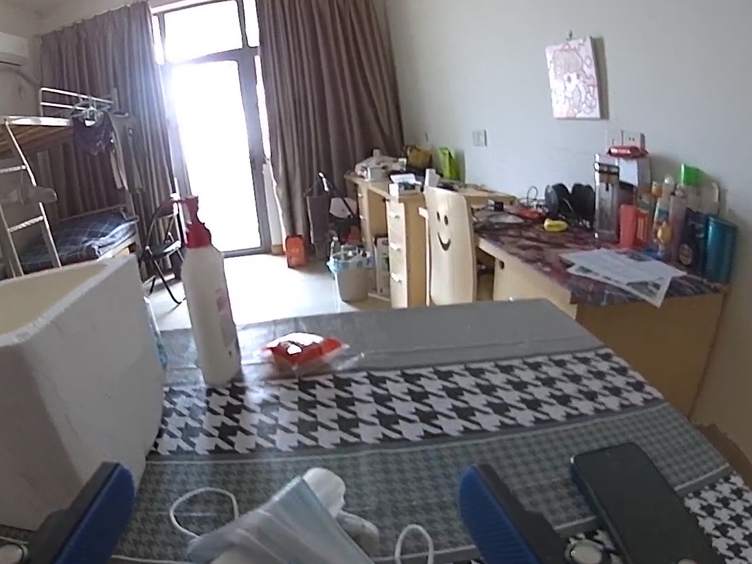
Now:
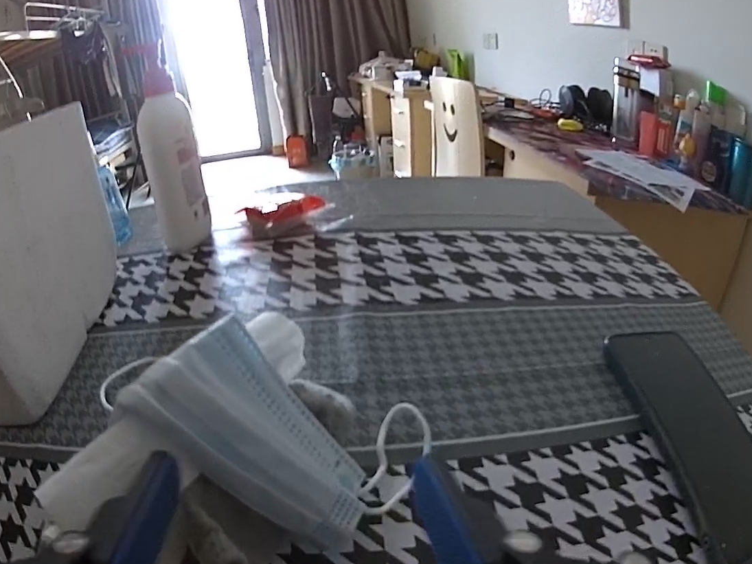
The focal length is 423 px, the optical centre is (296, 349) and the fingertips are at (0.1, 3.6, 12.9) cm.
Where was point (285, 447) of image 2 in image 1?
out of view
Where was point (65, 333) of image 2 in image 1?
[133, 462]
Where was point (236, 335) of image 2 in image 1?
[305, 493]
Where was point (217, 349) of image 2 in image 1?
[293, 503]
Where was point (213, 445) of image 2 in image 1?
out of view
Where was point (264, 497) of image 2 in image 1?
out of view
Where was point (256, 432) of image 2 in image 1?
[323, 557]
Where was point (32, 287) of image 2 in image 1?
[108, 428]
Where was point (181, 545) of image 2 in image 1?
out of view
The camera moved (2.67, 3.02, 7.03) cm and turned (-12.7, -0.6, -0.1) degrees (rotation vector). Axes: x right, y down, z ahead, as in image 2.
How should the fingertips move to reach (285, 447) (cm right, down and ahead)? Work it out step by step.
Same point in image 1: out of view, so can't triangulate
Depth ~ 13.2 cm
Right of the camera = (x - centre x) * depth / focal length = (285 - 296) * 13.2 / 423 = -0.3 cm
Down from the camera = (y - centre y) * depth / focal length = (447 - 349) * 13.2 / 423 = 3.1 cm
Offset = (right, down, depth) - fingertips = (-0.3, 3.1, 13.2) - (0.1, 3.6, 12.9) = (-0.4, -0.5, 0.3) cm
Between the fingers? yes
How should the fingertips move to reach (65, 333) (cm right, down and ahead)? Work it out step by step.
Same point in image 1: (133, 462)
Lens distortion: too large to triangulate
Depth ~ 25.0 cm
Right of the camera ~ -15.3 cm
Down from the camera ~ -1.1 cm
Offset = (right, down, depth) - fingertips = (-15.3, -1.1, 25.0) - (0.1, 3.6, 12.9) = (-15.4, -4.7, 12.1) cm
Between the fingers? no
